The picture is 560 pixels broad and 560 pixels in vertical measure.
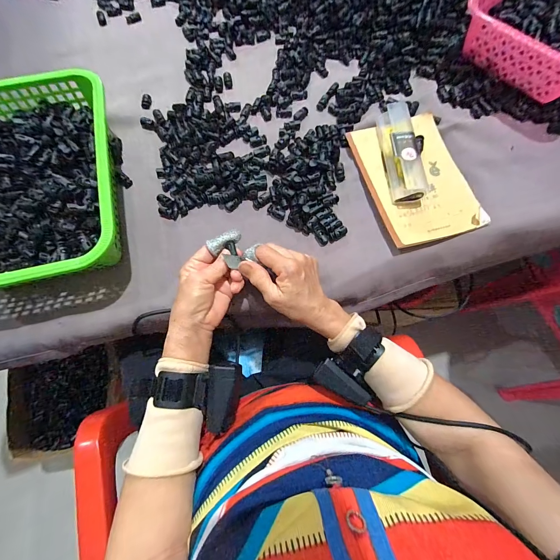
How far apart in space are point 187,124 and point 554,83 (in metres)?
0.550

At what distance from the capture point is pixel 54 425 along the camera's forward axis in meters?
0.639

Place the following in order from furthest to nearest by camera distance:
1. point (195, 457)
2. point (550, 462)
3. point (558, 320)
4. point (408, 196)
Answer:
1. point (550, 462)
2. point (558, 320)
3. point (408, 196)
4. point (195, 457)

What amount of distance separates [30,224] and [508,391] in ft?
3.843

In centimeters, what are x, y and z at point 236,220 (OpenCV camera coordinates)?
(-6.5, -8.8, 41.0)

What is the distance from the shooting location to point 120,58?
0.514 m

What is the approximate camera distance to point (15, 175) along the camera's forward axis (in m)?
0.350

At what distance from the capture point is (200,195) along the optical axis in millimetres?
406

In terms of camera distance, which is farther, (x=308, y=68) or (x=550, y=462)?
(x=550, y=462)

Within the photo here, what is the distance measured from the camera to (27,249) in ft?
1.080

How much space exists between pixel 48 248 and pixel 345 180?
0.408m

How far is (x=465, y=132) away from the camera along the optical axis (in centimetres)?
44.1

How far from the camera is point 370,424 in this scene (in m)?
0.331

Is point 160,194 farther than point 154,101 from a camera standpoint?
No

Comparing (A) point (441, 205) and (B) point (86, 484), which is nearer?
(B) point (86, 484)

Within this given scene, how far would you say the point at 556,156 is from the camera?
0.434 meters

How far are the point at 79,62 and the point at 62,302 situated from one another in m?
0.465

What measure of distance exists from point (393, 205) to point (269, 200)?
183mm

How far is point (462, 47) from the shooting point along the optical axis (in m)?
0.457

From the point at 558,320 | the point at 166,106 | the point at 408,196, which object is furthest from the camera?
the point at 558,320

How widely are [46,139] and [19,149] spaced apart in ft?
0.110

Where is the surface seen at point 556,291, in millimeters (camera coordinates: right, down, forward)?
(551, 23, 551)

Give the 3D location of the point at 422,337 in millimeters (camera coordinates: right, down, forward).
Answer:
(532, 214, 1030)
